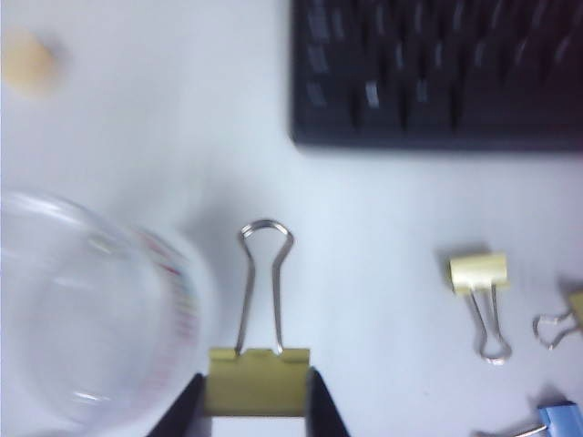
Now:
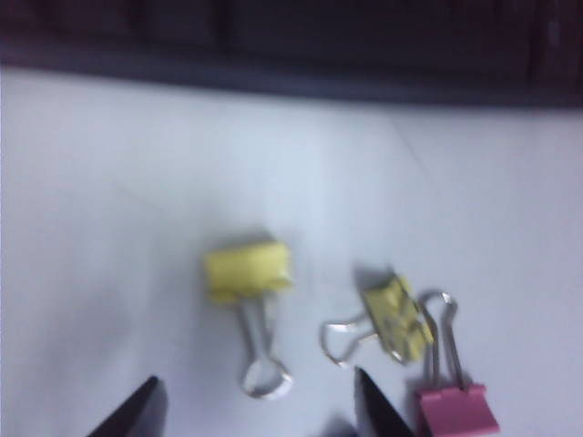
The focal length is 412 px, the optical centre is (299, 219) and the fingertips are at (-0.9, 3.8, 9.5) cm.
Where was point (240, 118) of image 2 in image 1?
[465, 170]
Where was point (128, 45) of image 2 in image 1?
[397, 128]
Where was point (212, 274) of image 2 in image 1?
[455, 272]
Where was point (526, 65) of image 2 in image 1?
out of view
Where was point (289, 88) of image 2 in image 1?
[501, 147]
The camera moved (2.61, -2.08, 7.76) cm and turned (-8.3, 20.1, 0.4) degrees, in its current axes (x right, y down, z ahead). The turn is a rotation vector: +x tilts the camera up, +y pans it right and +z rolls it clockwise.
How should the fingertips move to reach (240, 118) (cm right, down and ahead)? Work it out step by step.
In image 1: (465, 170)
Lens distortion: small
With the camera's turn undone = (465, 170) rotated by (8.3, -20.1, -0.4) degrees = (314, 113)
Shift in x = 314 - 240 = 74 px
Pixels from centre = 314 - 299 = 15 px
Depth = (focal length * move right - pixels from centre * move ahead) / shift = (412 * 2.61 - 15 * 7.76) / 74 = (1075.32 - 116.4) / 74 = 958.92 / 74 = 13.0 cm
Right of the camera = (x - centre x) * depth / focal length = (240 - 299) * 13.0 / 412 = -1.9 cm
Down from the camera = (y - centre y) * depth / focal length = (118 - 219) * 13.0 / 412 = -3.2 cm
From the fingertips = (right, down, depth) - fingertips = (-1.9, -3.2, 13.0) - (-0.9, 3.8, 9.5) = (-1.0, -7.0, 3.5) cm
Would the fingertips close on that exact spot? no
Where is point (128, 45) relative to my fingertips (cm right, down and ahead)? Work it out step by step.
In image 1: (397, 128)
Lens distortion: small
With the camera's turn undone = (397, 128) rotated by (8.3, -20.1, -0.4) degrees = (250, 65)
Shift in x = 250 - 128 = 122 px
Pixels from centre = 250 - 299 = -49 px
Depth = (focal length * move right - pixels from centre * move ahead) / shift = (412 * 2.61 - (-49) * 7.76) / 122 = (1075.32 - (-380.24)) / 122 = 1455.56 / 122 = 11.9 cm
Right of the camera = (x - centre x) * depth / focal length = (128 - 299) * 11.9 / 412 = -4.9 cm
Down from the camera = (y - centre y) * depth / focal length = (45 - 219) * 11.9 / 412 = -5.0 cm
From the fingertips = (right, down, depth) - fingertips = (-4.9, -5.0, 11.9) - (-0.9, 3.8, 9.5) = (-4.0, -8.8, 2.4) cm
Would the fingertips close on that exact spot? no
